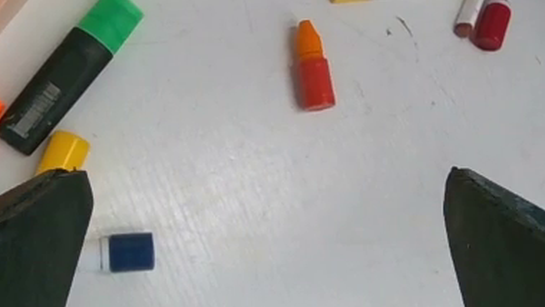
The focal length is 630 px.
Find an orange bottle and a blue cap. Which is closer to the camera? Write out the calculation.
Orange bottle: at (316, 92), depth ≈ 39.5 cm
Blue cap: at (131, 247), depth ≈ 32.8 cm
Compare the depths: 32.8 < 39.5
Closer: blue cap
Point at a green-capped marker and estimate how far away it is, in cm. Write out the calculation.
Position in the image: (88, 49)
Opposite edges: (49, 56), (87, 87)
Size in the image = sqrt((87 - 49)^2 + (87 - 56)^2) = 49 px
True size ≈ 2.6 cm
Distance from the camera = focal length * true size / size in the image = 630 * 2.6 / 49 = 33.4 cm
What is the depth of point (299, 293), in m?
0.377
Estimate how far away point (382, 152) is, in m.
0.423
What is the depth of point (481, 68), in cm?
47.5
